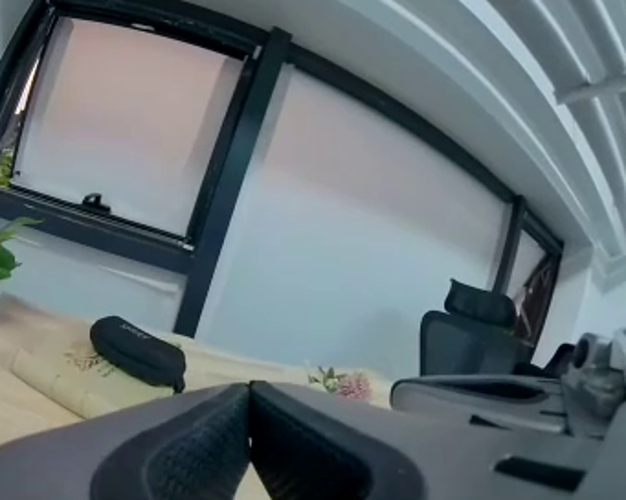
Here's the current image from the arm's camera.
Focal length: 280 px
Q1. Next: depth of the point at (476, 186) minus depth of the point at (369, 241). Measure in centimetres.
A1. ~29.4 centimetres

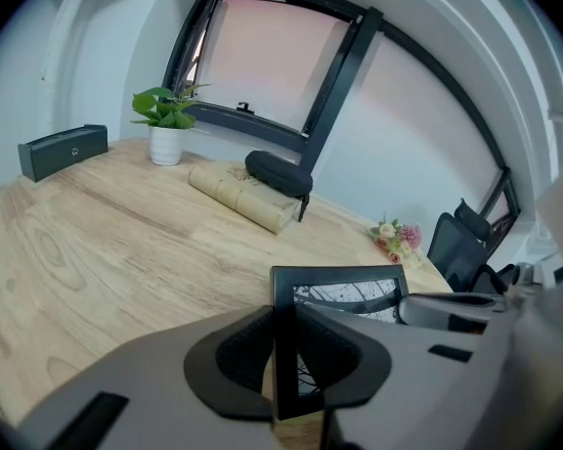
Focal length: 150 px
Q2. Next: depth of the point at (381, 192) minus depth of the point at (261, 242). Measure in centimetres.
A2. ~67.1 centimetres

